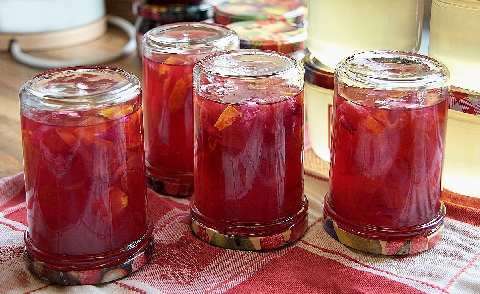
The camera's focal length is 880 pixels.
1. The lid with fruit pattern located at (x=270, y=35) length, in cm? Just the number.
6.1
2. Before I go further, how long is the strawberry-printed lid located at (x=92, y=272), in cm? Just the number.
6.9
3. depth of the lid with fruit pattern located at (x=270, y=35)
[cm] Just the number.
67.1
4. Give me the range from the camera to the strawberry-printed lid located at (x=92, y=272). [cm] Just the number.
49.7
